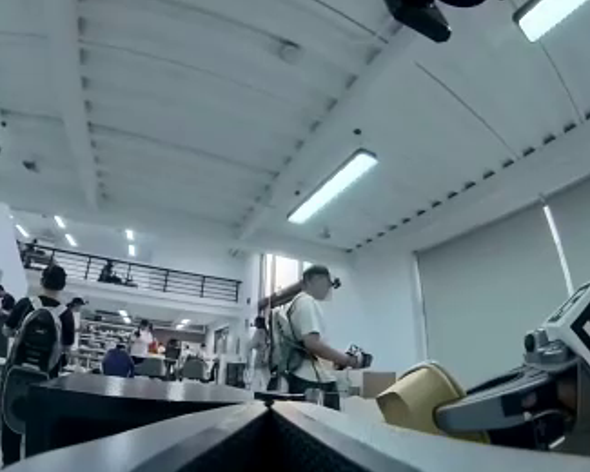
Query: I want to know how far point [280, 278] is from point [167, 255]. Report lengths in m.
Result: 2.097
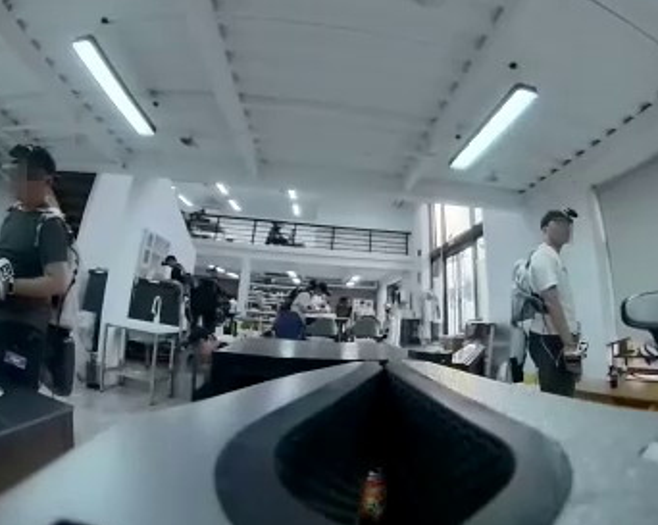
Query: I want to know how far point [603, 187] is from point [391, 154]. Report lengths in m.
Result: 2.731
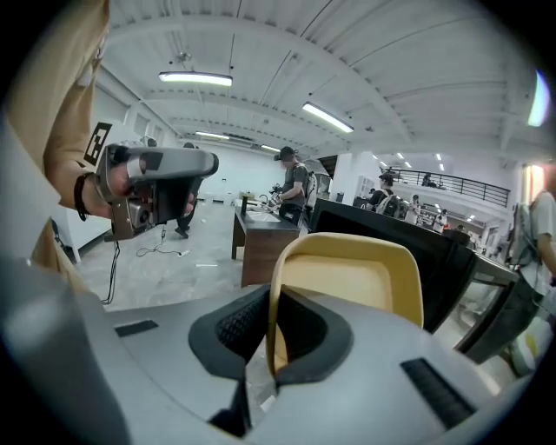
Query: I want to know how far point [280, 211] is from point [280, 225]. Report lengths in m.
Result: 0.661
